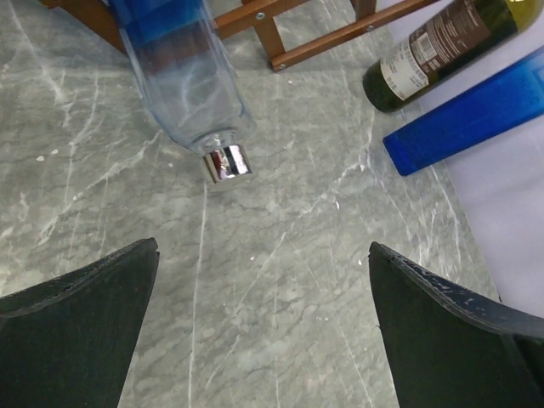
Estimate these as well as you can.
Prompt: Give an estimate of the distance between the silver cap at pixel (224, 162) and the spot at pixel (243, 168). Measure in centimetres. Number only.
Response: 1.3

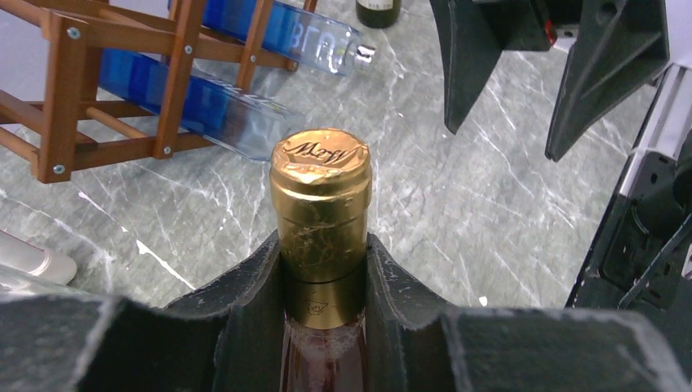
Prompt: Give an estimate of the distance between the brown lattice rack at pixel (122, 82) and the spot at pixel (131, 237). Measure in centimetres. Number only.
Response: 18.5

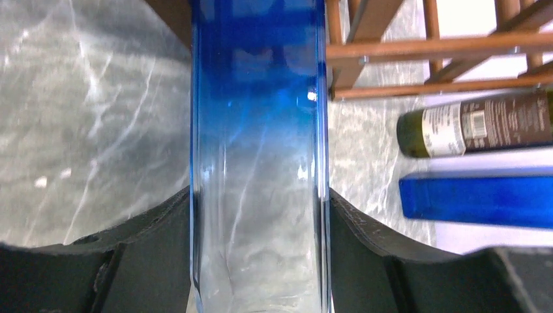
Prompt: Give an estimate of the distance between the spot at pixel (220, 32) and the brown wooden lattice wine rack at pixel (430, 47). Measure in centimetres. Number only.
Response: 14.2

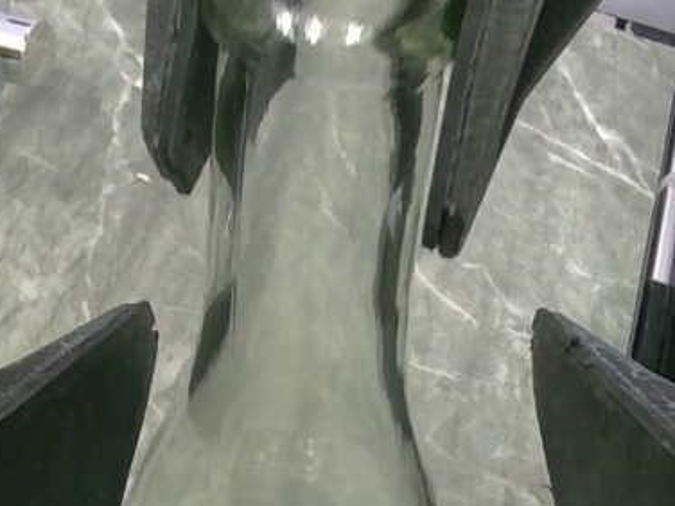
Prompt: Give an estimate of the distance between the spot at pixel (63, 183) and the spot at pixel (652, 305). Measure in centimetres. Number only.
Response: 32.8

